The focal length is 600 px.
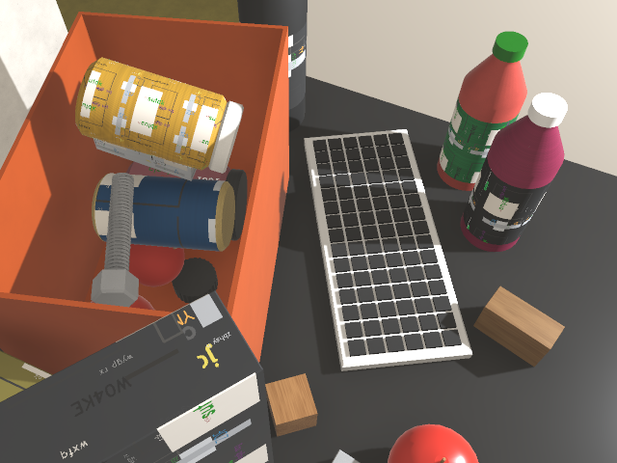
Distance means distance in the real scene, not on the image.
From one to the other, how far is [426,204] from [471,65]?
38.5 centimetres

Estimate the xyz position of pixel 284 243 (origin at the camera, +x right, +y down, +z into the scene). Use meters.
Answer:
(-0.027, 0.014, 0.683)

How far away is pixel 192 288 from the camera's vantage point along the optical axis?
625 mm

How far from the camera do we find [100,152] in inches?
25.09

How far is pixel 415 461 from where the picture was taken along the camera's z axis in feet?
1.617

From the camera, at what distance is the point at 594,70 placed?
900 mm

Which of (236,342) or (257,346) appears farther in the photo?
(257,346)

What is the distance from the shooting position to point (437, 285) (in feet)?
2.096

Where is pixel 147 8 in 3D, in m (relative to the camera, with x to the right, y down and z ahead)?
(-0.653, -0.903, 2.408)

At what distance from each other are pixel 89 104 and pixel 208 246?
0.526ft

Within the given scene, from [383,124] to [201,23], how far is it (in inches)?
12.15

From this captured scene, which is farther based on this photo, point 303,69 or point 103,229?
point 303,69

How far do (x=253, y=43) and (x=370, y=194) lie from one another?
0.229 meters

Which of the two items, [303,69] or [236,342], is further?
[303,69]

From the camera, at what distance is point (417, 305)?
24.64 inches

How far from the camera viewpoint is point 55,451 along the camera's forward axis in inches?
11.19

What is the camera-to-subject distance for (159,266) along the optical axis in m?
0.587
